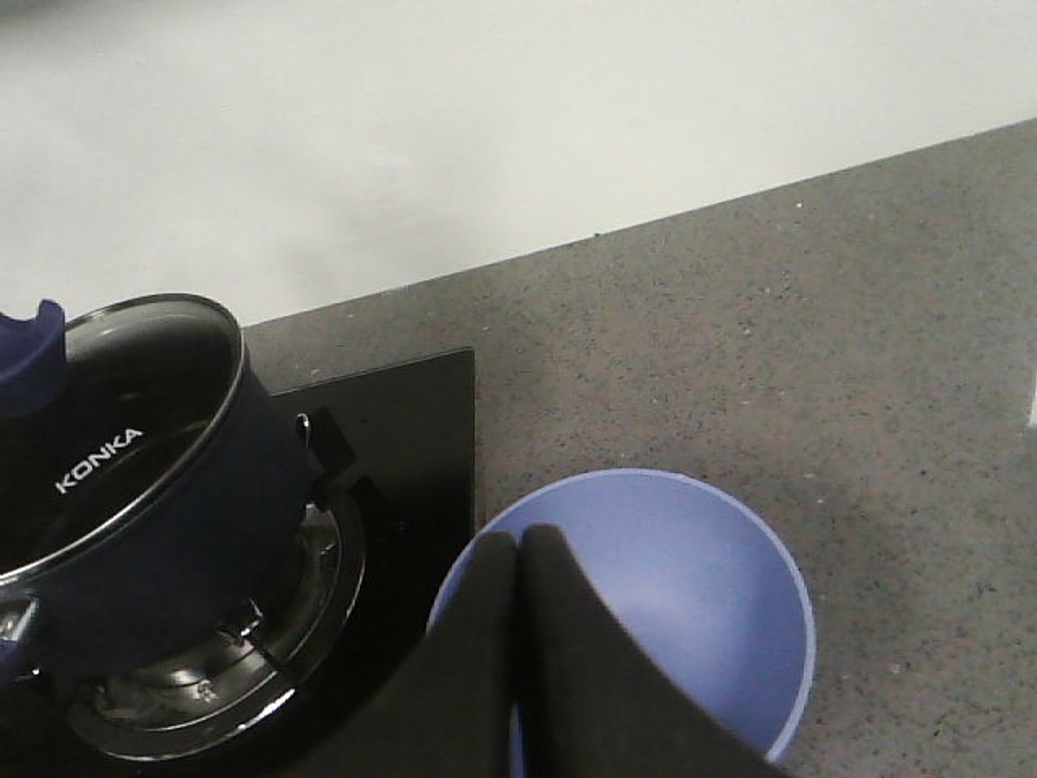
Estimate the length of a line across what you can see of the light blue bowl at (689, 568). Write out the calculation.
Physical size ~ 13.1 cm
Opposite edges: (567, 480), (812, 678)
Size in the image = sqrt((812 - 567)**2 + (678 - 480)**2) = 315 px
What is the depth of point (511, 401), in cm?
51.8
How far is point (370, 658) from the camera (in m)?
0.402
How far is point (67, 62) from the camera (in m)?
0.509
